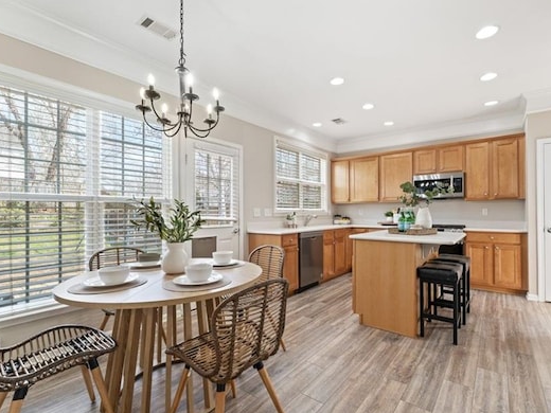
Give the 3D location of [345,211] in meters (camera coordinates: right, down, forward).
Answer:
(1.63, 0.11, 6.31)

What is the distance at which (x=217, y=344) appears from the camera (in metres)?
1.27

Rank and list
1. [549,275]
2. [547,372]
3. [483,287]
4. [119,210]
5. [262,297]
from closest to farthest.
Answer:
[262,297]
[547,372]
[119,210]
[549,275]
[483,287]

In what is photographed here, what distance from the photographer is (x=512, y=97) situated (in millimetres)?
3683

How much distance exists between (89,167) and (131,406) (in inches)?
78.4

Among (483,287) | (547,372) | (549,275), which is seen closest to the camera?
(547,372)

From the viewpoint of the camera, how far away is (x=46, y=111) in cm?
242

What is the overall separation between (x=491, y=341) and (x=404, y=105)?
3.18 m

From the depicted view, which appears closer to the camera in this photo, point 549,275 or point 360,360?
point 360,360

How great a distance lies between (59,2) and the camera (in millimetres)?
2210

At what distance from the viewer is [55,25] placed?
2417mm

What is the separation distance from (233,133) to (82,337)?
9.56 feet

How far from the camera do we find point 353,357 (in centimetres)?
230

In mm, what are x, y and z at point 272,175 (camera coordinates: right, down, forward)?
(-28, -514, 4633)

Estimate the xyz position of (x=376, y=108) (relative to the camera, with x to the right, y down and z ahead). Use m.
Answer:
(1.57, -1.50, 4.22)

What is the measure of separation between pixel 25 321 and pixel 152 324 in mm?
1369

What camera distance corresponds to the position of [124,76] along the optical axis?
2.88 metres

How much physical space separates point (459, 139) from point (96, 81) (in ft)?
17.4

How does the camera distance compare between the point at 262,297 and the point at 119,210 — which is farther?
the point at 119,210

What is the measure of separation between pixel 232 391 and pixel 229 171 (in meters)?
2.71

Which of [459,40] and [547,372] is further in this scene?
[459,40]

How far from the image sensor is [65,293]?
1.54 metres

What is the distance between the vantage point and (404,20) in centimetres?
222
